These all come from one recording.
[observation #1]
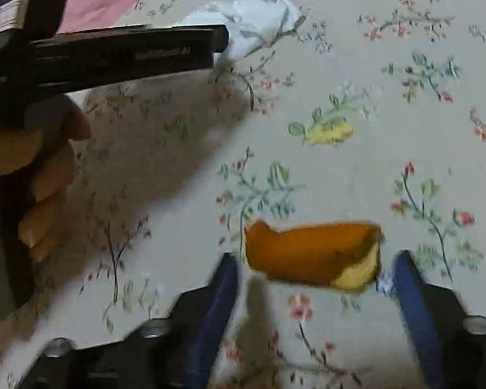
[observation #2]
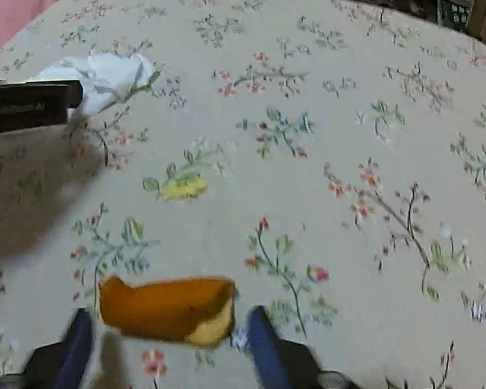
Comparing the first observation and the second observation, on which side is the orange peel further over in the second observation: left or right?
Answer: left
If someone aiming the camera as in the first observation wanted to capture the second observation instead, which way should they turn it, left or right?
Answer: right
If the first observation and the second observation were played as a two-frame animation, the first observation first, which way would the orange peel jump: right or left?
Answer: left
